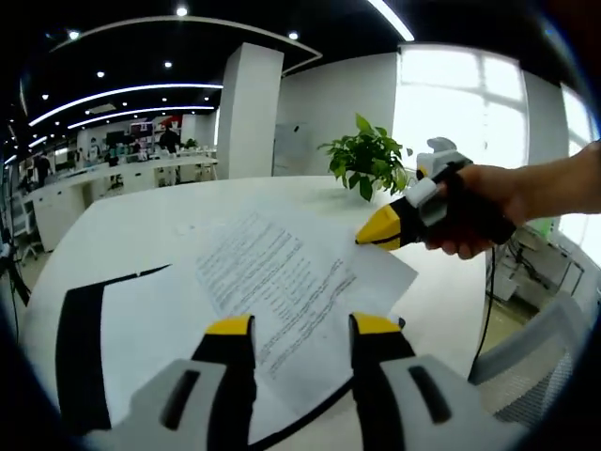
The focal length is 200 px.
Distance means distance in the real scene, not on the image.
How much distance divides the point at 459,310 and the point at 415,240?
0.702 ft

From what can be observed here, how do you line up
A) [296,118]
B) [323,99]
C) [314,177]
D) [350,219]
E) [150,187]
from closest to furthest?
1. [350,219]
2. [314,177]
3. [150,187]
4. [323,99]
5. [296,118]

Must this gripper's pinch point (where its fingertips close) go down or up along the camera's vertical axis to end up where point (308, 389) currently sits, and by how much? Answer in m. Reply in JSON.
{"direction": "down", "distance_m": 0.095}

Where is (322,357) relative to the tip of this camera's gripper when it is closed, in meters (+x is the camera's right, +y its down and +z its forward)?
(0.018, 0.080, 0.058)

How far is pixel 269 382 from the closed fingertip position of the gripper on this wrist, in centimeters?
10.1

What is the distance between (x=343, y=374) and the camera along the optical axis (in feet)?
0.51

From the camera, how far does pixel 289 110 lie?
3.39 m

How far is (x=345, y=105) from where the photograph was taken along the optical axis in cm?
253.7

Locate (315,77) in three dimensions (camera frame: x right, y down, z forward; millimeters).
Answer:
(242, -2655, 2819)

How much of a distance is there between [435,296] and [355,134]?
105.85 inches

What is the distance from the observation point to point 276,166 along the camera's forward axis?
366.7 centimetres

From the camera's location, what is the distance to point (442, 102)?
1524 millimetres

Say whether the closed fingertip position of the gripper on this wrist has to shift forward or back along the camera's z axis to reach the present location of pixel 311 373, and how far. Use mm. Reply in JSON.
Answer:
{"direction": "forward", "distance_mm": 40}

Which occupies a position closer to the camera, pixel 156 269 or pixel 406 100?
pixel 156 269

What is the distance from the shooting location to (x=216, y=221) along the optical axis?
1.620 ft

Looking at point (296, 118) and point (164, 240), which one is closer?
point (164, 240)

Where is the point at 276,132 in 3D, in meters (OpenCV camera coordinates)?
(-0.495, -1.787, 3.464)

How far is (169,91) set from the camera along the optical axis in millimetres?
3796

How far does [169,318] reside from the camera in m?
0.19

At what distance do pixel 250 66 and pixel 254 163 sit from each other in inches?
61.01

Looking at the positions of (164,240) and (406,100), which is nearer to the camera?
(164,240)

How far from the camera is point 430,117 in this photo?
1.71m

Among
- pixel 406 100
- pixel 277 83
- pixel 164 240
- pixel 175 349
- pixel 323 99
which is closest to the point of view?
pixel 175 349

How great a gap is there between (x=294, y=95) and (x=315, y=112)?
79.9cm

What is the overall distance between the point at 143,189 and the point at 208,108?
5.76 metres

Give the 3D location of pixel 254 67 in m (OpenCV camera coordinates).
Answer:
(-0.705, -2.302, 2.129)

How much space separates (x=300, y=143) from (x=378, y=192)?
241.3 centimetres
